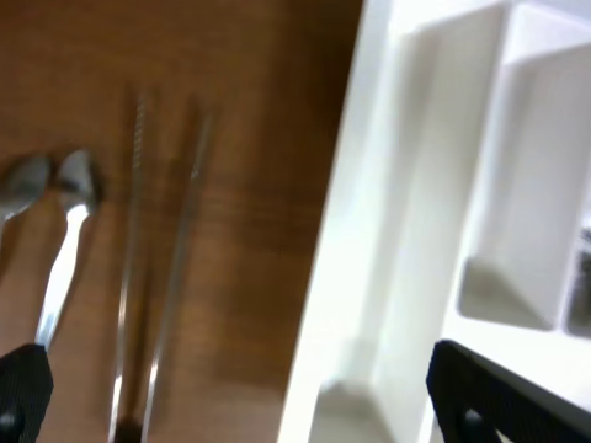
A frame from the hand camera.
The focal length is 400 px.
1. left or right of the gripper, the spoon at pixel (x=24, y=186)?
Left
2. How far to the side of the end effector does the white handle at pixel (x=62, y=272) lie?
111 mm to the left
3. Along the approach axis, how far is the white handle at pixel (x=62, y=272) ahead of the jaws?
About 137 mm
